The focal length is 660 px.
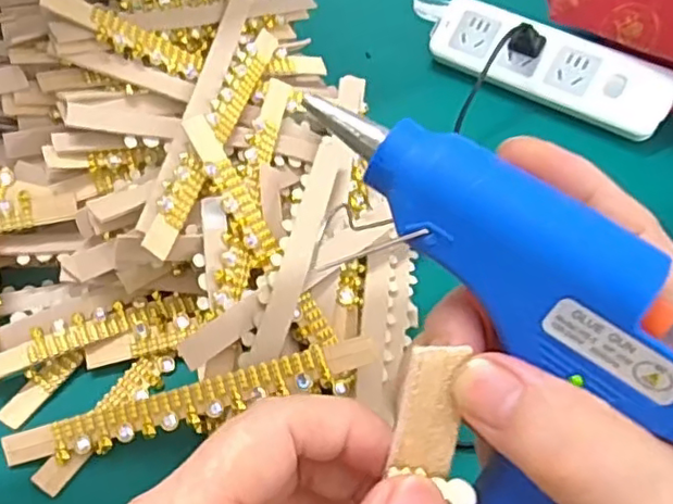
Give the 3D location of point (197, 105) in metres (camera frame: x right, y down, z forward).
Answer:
(-0.086, -0.090, 0.399)

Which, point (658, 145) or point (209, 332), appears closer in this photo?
point (209, 332)

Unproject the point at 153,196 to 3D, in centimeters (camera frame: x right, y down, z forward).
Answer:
(-10.2, -3.1, 35.8)

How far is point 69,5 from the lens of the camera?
37.5cm

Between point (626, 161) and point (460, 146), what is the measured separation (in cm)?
44.8

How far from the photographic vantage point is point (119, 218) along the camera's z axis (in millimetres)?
352

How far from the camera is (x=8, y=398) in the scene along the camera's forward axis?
34.9 cm

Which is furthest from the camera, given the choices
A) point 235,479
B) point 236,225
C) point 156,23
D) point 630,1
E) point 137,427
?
point 630,1

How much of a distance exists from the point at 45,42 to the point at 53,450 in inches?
9.47

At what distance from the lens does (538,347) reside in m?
0.161

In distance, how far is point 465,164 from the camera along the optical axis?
0.536ft

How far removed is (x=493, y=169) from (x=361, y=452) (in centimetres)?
7.5

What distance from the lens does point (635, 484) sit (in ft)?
0.482

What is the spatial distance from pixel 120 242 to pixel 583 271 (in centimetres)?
25.7

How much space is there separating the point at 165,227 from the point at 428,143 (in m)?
0.222

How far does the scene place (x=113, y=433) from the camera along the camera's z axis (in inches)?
13.05

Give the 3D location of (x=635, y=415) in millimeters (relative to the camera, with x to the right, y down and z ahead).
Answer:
(65, 36, 157)

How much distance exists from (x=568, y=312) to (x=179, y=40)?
347mm

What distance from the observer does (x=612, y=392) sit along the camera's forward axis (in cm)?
15.8

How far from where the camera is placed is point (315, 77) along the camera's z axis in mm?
490

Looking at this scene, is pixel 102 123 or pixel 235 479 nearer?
pixel 235 479

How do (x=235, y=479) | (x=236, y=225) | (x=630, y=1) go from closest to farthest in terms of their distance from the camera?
(x=235, y=479)
(x=236, y=225)
(x=630, y=1)
